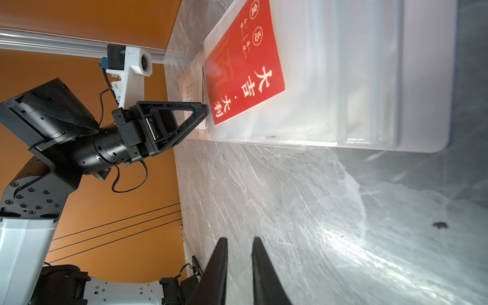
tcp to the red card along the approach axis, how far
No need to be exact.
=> For the fingertips to be even with the red card, the arm must advance 14 centimeters.
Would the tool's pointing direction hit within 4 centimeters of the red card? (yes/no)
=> No.
